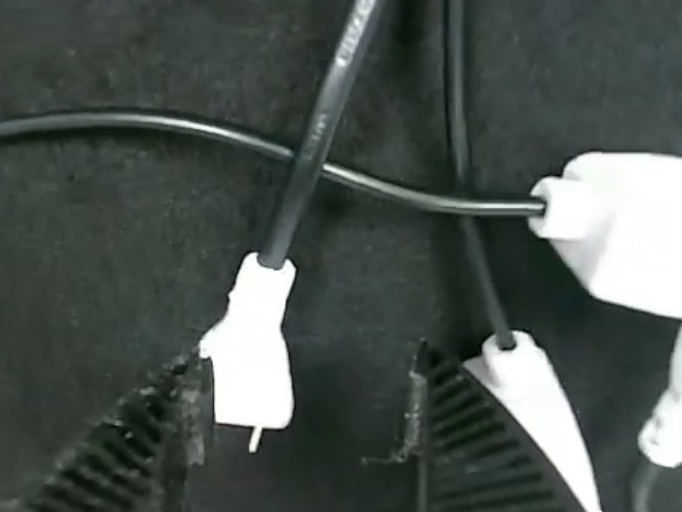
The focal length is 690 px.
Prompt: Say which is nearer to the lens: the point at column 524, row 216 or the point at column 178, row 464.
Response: Going with the point at column 178, row 464.

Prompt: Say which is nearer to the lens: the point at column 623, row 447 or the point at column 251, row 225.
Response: Going with the point at column 251, row 225.

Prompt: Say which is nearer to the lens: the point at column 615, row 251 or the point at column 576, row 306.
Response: Going with the point at column 615, row 251.

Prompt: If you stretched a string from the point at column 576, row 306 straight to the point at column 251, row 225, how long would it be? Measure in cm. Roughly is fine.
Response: Around 7 cm.

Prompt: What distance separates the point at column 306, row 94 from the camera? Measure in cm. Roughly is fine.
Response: Around 13 cm.

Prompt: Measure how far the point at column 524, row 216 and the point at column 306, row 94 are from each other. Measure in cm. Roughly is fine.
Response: About 5 cm.

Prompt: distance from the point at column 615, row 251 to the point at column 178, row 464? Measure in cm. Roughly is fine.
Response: 8 cm or so.

